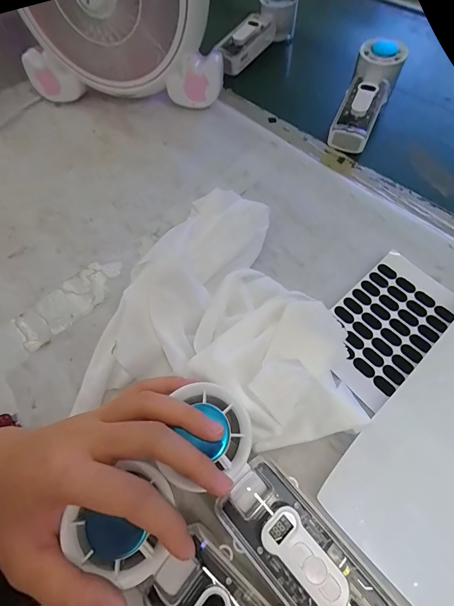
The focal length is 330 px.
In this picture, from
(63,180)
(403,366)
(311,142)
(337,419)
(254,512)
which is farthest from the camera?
(311,142)

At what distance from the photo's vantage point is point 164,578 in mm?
174

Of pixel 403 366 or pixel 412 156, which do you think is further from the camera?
pixel 412 156

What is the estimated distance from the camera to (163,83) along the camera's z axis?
42.0cm

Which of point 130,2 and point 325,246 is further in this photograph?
point 130,2

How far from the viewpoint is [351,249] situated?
12.57 inches

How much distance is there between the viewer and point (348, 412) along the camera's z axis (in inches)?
8.45

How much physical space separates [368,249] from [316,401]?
0.559ft

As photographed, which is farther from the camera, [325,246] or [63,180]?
[63,180]

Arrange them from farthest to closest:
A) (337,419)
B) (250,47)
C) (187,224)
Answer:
(250,47) → (187,224) → (337,419)

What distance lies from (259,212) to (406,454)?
0.23 m

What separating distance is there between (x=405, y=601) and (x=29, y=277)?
36.9 cm

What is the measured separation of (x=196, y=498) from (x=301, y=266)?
21.0 centimetres

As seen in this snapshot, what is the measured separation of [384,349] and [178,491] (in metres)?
0.19

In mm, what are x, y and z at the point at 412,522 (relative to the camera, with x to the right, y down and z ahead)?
(118, 140, 207)

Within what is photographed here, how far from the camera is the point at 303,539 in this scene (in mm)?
174

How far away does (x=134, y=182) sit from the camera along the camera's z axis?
376 mm

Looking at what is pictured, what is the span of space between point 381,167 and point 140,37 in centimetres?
38.4

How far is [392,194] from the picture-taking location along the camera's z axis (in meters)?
0.36

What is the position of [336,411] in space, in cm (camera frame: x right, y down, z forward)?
(7.3, 7.2, 21.7)

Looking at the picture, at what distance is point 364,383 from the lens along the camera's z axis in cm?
25.1

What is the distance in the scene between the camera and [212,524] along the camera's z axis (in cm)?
21.1

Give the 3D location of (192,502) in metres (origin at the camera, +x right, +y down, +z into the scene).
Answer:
(-0.023, 0.131, 0.213)
